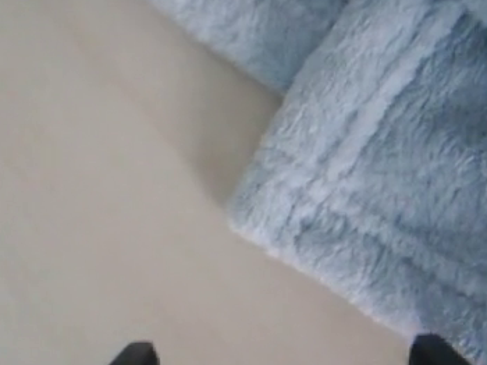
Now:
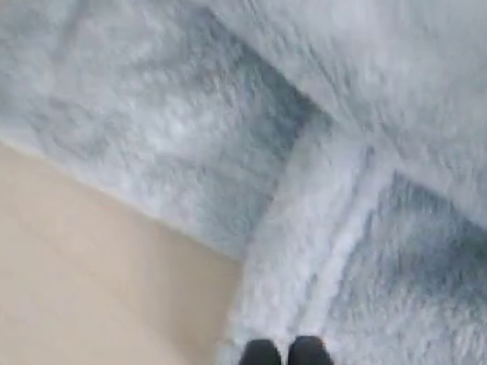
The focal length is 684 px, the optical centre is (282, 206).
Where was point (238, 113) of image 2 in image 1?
out of view
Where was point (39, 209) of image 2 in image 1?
[88, 11]
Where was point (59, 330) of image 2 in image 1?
[89, 134]
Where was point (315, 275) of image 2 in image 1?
[356, 111]
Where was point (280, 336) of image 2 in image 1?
[310, 165]
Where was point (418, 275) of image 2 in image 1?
[459, 126]
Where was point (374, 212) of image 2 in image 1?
[428, 60]
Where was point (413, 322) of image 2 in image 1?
[447, 169]
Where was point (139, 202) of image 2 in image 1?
[191, 20]
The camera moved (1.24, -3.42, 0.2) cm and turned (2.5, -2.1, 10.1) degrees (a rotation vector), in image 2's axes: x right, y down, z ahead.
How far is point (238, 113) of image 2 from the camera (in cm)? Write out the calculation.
Match in image 1: out of view, so can't triangulate
Estimated depth ≈ 16.9 cm
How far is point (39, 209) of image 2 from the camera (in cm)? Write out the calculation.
Match in image 1: (88, 11)
Lens distortion: small
With the camera's turn undone = (88, 11) rotated by (-2.5, 2.1, -10.1) degrees = (89, 79)
Disparity in y = 79 − 209 = -130 px
Pixels from centre = 79 − 206 = -127 px
Depth = (focal length × move down − pixels from centre × move ahead) / disparity = (684 × (-3.42) − (-127) × 0.2) / (-130) = (-2339.28 − (-25.4)) / (-130) = -2313.88 / (-130) = 17.8 cm
